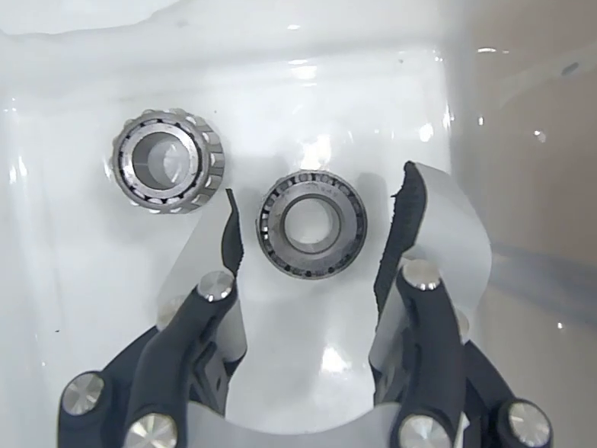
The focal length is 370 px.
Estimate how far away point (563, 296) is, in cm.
9.8
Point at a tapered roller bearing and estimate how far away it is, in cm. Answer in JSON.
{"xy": [310, 223], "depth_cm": 13.5}
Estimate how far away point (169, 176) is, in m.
0.13
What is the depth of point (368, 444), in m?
0.06
